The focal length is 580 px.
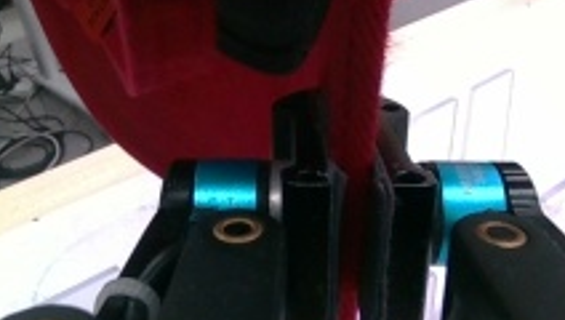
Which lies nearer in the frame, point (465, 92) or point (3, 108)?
point (465, 92)

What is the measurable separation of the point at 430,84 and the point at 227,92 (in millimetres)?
272

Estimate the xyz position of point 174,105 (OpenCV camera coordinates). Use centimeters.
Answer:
(-3.0, -1.5, 16.0)

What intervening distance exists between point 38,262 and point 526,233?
0.278 meters

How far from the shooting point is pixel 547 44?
417 mm

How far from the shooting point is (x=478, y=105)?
0.867ft

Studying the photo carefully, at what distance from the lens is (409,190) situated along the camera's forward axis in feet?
0.264

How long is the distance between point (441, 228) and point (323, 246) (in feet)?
0.055

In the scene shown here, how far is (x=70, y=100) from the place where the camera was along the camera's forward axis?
166.8 cm

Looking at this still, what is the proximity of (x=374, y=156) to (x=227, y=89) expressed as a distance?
64 mm

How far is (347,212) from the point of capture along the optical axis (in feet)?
0.294

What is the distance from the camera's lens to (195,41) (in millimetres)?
125

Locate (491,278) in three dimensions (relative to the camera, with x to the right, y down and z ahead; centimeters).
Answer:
(2.3, 1.3, 6.6)

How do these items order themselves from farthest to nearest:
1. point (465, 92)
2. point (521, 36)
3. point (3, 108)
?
point (3, 108) > point (521, 36) > point (465, 92)

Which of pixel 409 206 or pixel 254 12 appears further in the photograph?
pixel 254 12

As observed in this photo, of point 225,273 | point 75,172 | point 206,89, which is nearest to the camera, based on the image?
point 225,273

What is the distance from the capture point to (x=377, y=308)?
0.289ft

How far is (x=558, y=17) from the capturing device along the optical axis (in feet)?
1.471

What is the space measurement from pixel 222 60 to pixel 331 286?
0.065 metres

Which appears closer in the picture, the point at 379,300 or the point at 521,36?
the point at 379,300

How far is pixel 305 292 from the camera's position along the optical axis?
0.086 meters

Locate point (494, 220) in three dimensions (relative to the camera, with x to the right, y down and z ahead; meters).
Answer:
(0.027, 0.008, 0.076)
